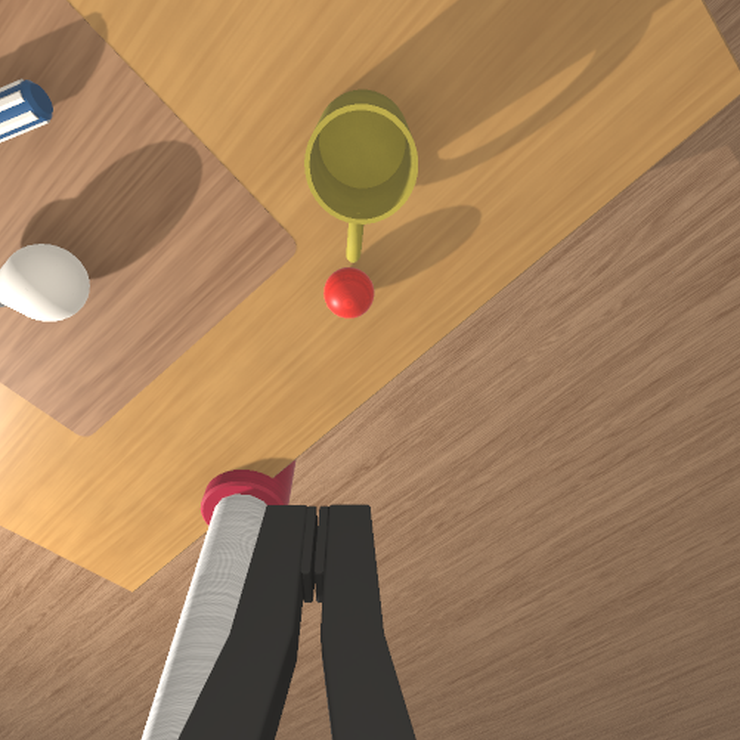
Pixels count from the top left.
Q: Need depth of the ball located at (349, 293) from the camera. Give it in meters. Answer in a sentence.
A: The distance from the camera to the ball located at (349, 293) is 0.41 m.
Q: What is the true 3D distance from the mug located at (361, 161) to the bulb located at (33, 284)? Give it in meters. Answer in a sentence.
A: Measured point to point, the mug located at (361, 161) and the bulb located at (33, 284) are 0.25 m apart.
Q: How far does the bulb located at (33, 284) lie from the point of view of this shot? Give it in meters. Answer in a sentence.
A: The estimated depth of the bulb located at (33, 284) from the camera is 0.39 m.
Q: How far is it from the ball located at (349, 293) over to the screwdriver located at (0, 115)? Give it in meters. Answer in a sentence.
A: The straight-line distance between the ball located at (349, 293) and the screwdriver located at (0, 115) is 0.25 m.
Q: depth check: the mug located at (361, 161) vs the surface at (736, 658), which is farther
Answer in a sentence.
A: Of the mug located at (361, 161) and the surface at (736, 658), the one farther from the camera is the surface at (736, 658).
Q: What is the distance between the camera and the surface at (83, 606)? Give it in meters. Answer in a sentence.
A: The camera is separated from the surface at (83, 606) by 1.81 m.
